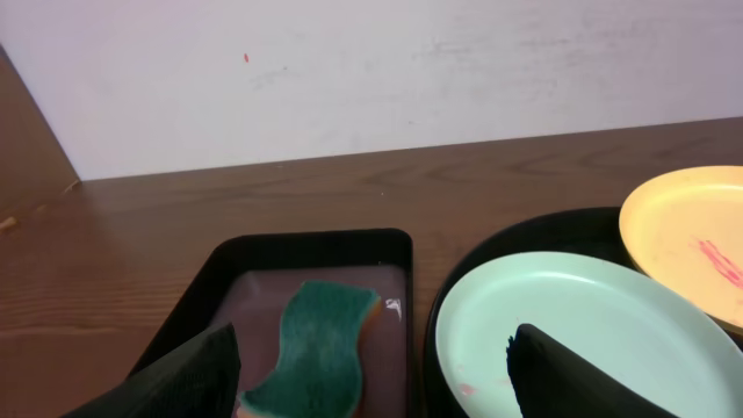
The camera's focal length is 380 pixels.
Pointing the fingers straight at the sponge at (x=310, y=388) calls for a shift of 0.04 metres left and 0.13 metres down.
From the fingertips, the distance to the black tray at (x=375, y=247) comes to 0.27 metres.
The approach depth from the fingertips to the sponge at (x=310, y=388) is about 0.09 metres.
